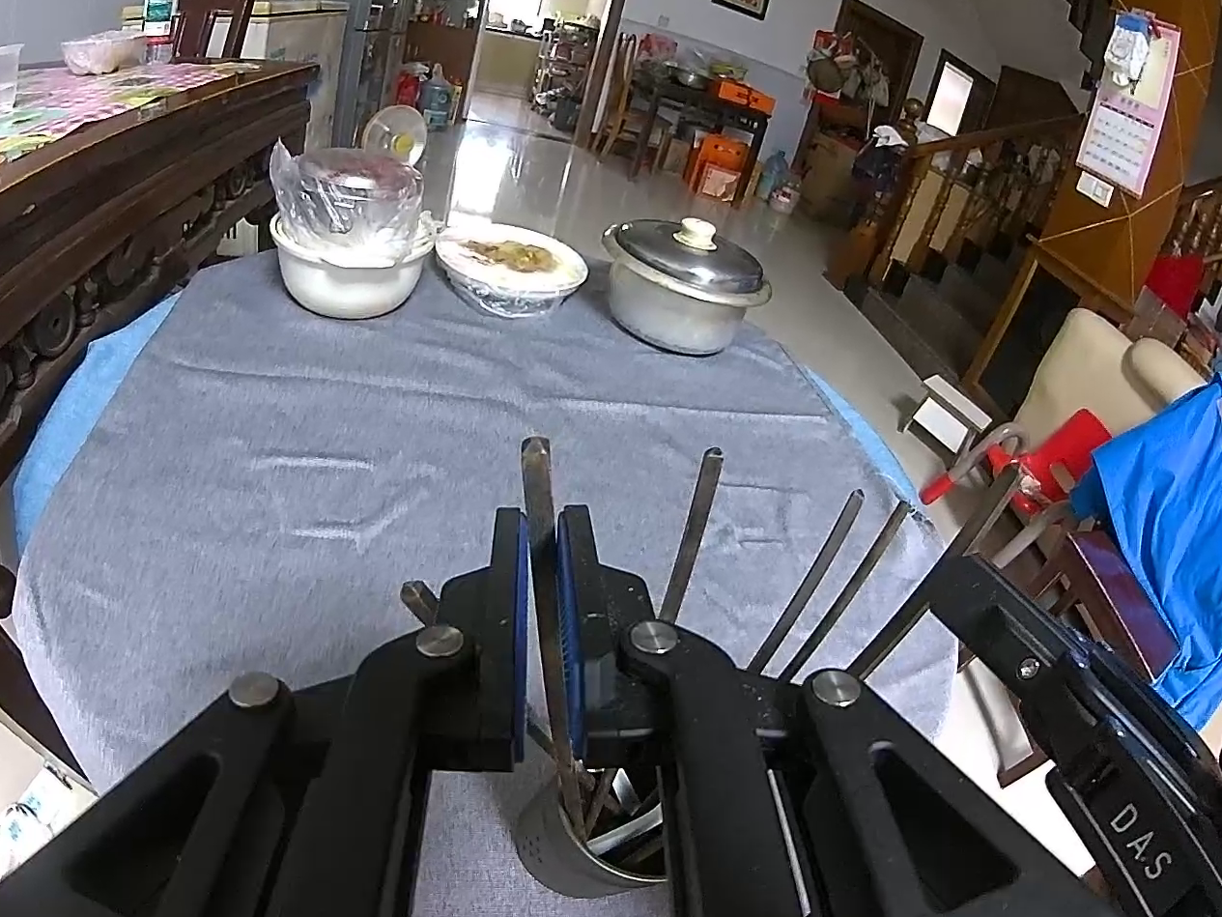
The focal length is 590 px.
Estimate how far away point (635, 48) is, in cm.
409.6
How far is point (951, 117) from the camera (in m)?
4.38
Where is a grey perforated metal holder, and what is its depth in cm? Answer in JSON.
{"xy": [562, 854], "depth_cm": 18.3}
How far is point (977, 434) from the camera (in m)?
1.64
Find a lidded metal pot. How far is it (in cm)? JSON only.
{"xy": [683, 289], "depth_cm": 64.6}
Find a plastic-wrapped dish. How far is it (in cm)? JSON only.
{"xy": [513, 273], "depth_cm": 73.9}
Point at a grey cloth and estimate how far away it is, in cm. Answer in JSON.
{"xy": [340, 444], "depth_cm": 46.1}
